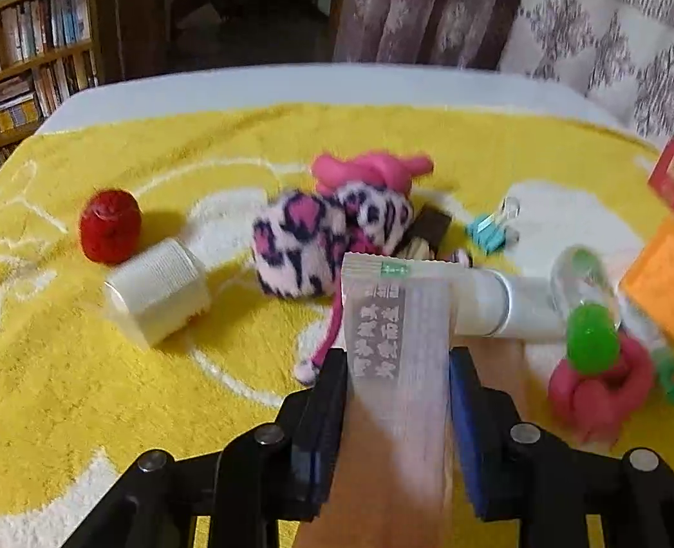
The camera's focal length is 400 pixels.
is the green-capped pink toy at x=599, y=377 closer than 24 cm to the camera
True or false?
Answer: True
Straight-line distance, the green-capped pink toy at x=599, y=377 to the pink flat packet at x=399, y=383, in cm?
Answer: distance from the green-capped pink toy at x=599, y=377 to the pink flat packet at x=399, y=383 is roughly 9.8 cm
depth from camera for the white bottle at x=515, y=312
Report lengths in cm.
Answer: From the lens, the white bottle at x=515, y=312 is about 15.0 cm away.
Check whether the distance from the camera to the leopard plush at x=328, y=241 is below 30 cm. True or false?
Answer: True
